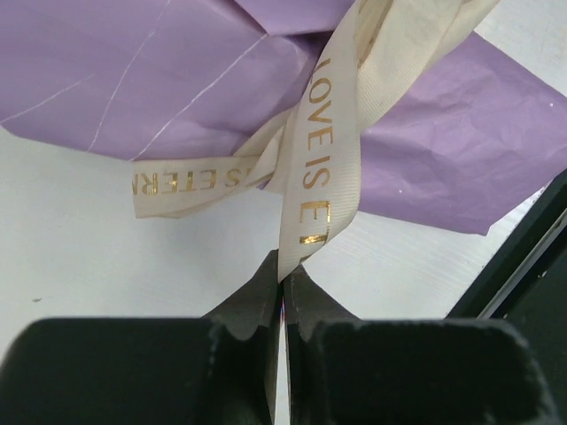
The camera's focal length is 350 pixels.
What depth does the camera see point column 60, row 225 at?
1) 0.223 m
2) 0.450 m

1) 0.223 m

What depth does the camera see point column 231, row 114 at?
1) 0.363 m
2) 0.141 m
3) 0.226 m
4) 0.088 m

2) 0.141 m

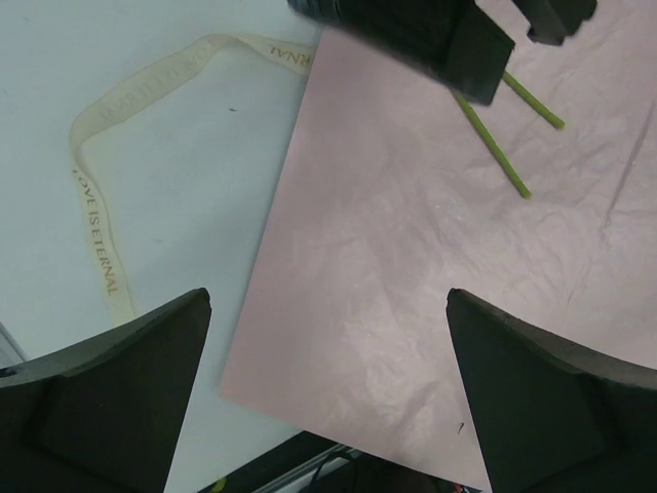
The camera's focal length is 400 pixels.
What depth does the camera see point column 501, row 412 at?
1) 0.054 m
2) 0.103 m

2) 0.103 m

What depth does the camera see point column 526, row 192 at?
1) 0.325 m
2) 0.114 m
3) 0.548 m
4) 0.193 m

1) 0.325 m

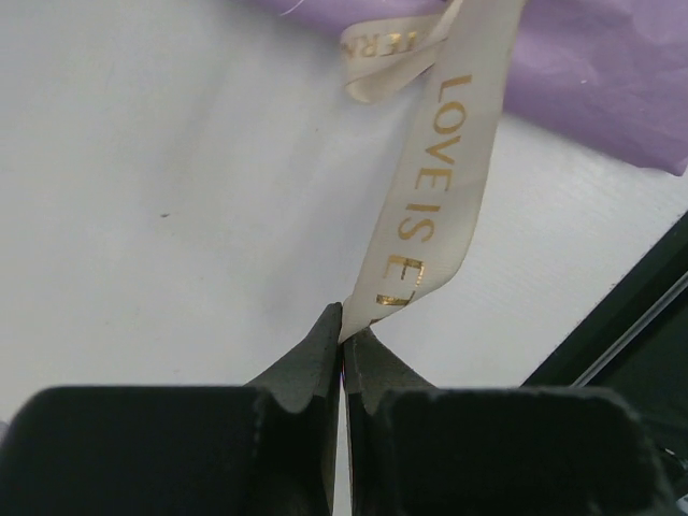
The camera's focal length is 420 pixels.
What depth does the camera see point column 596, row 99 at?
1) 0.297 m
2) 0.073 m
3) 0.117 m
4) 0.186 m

4) 0.186 m

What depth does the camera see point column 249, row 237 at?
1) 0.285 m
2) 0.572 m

1) 0.285 m

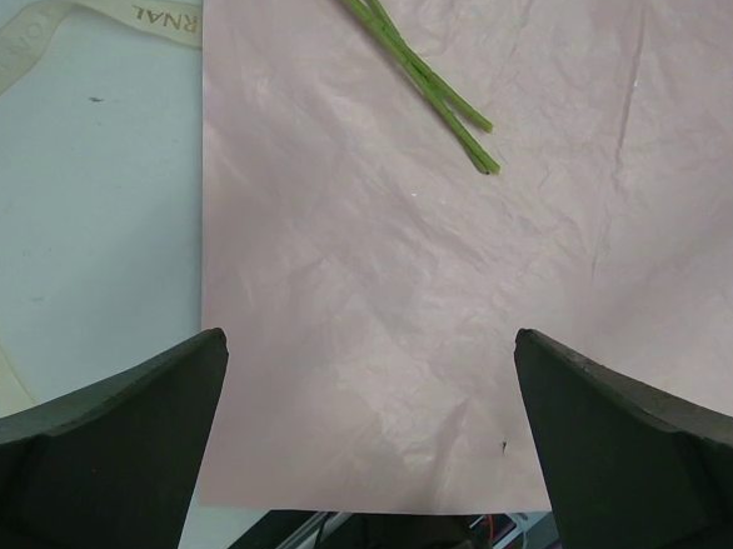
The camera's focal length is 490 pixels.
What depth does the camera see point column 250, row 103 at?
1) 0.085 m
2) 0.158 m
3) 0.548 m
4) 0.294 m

4) 0.294 m

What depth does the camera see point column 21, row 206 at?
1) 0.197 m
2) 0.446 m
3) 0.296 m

3) 0.296 m

